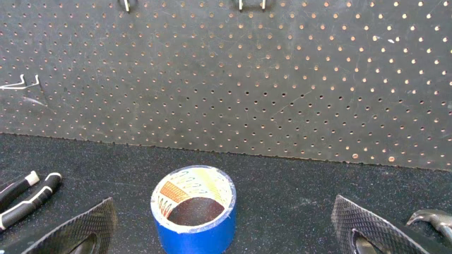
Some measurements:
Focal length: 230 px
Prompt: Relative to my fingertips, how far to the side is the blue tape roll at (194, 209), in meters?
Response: left 0.040

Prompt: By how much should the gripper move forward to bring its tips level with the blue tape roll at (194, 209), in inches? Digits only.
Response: 5.2

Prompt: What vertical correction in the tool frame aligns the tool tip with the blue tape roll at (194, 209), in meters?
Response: down 0.149

